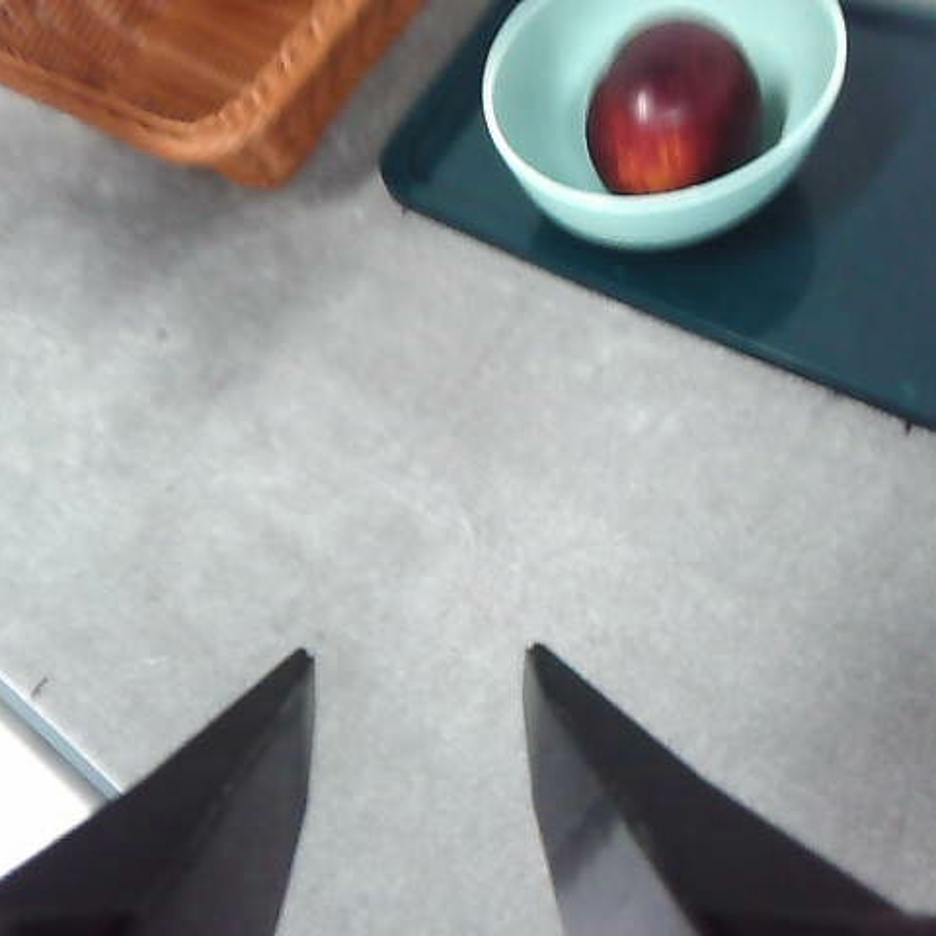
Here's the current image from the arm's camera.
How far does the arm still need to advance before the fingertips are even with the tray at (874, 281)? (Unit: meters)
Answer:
Approx. 0.208 meters
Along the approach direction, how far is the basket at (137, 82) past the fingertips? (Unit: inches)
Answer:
Approx. 15.7 inches
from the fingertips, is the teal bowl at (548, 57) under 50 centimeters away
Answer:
Yes
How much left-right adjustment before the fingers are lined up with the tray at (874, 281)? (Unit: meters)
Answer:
Right: 0.161 meters
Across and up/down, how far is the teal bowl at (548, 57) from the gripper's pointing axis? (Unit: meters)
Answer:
Right: 0.052 meters / up: 0.096 meters
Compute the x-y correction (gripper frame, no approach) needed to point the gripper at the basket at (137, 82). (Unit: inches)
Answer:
Left: 5.7 inches / up: 3.6 inches
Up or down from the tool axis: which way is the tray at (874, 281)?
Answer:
Up
